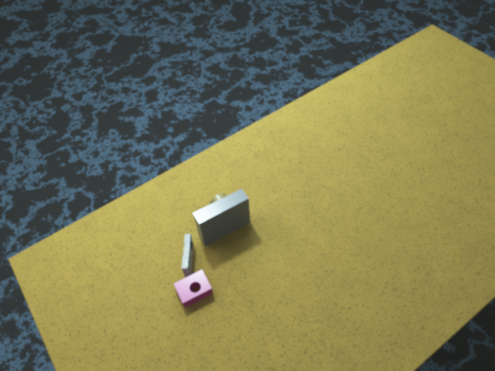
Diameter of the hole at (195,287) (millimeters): 29
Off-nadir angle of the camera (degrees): 37
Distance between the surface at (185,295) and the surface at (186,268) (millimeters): 67
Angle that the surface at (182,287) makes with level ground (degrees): 0
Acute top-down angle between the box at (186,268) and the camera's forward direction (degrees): 3
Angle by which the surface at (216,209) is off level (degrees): 1
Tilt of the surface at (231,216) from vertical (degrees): 0
